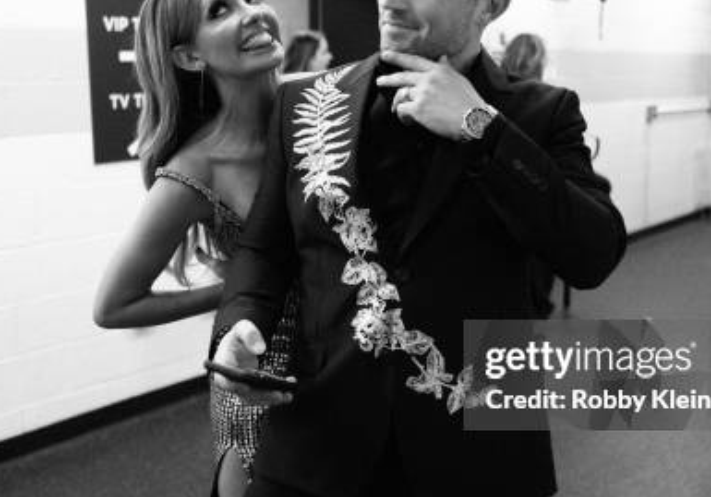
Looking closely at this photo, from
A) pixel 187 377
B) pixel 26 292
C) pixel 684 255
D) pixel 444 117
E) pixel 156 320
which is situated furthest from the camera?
pixel 684 255

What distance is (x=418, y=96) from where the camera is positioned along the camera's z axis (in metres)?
1.12

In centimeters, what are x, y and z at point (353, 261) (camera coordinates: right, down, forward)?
(0, 2, 125)

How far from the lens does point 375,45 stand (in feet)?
20.9

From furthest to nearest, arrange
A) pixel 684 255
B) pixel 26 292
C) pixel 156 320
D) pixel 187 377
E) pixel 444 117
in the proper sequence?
pixel 684 255
pixel 187 377
pixel 26 292
pixel 156 320
pixel 444 117

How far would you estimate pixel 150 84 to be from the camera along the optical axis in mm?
1718

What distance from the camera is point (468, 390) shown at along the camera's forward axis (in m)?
1.25

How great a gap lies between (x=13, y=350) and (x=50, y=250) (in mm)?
406

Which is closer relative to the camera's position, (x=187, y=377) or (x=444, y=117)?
(x=444, y=117)

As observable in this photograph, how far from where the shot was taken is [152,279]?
171 centimetres

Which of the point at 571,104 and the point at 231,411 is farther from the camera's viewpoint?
the point at 231,411

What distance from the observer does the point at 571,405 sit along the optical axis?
411 cm

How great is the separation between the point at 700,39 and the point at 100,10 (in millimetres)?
7415

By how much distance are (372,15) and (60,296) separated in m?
3.57

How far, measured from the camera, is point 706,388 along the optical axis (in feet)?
14.1

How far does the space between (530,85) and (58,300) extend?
9.08ft

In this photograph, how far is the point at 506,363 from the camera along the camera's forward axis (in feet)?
4.20

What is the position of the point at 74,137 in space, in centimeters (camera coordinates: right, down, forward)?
(-112, -44, 362)

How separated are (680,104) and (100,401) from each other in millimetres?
6870

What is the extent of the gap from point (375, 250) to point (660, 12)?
26.1 ft

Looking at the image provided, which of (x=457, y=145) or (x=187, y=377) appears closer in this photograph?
(x=457, y=145)

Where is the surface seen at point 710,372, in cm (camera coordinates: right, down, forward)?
(178, 62, 455)

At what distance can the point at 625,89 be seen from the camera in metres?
7.75
